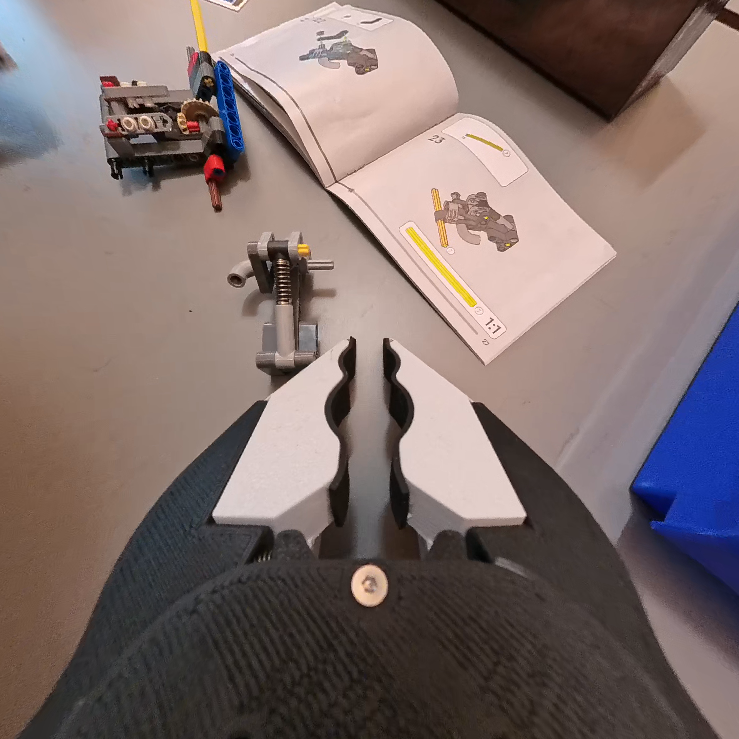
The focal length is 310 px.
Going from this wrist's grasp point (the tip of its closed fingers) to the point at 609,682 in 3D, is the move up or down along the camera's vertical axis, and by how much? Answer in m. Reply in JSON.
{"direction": "down", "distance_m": 0.055}

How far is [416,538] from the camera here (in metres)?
0.132

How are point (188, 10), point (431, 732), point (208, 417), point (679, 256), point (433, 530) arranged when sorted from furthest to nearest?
point (188, 10), point (679, 256), point (208, 417), point (433, 530), point (431, 732)

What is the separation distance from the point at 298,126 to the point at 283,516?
0.635 feet

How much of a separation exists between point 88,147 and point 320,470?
9.65 inches

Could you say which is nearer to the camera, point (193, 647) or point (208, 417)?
point (193, 647)

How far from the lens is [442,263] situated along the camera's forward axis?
0.166 m

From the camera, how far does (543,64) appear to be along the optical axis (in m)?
0.206

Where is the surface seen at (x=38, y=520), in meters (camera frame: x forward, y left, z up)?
(0.130, 0.138, -0.063)

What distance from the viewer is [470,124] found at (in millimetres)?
186

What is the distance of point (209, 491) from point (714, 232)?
0.280 metres

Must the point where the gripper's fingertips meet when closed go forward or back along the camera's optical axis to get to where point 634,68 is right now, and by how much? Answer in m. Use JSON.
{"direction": "forward", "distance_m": 0.022}

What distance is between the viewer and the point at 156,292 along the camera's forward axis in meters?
0.160

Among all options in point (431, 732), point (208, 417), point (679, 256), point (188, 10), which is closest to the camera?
point (431, 732)

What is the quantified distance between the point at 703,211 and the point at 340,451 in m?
0.257

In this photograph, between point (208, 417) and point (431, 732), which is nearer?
point (431, 732)

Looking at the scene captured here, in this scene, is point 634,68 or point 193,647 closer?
point 193,647

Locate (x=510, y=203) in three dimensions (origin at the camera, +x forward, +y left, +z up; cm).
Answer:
(17.6, -8.0, 9.4)

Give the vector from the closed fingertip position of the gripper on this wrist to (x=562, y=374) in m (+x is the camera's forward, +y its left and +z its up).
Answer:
(0.001, -0.096, -0.017)

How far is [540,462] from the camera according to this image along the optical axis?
0.075 meters

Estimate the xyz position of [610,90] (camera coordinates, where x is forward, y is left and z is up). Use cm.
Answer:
(18.8, -14.7, 16.9)

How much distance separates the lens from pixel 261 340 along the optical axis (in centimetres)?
15.4

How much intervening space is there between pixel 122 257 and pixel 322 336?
116 mm

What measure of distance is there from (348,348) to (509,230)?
0.121 metres

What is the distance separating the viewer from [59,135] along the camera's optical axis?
0.185 m

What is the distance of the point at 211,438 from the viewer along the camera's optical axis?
0.141 m

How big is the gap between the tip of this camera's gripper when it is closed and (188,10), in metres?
0.278
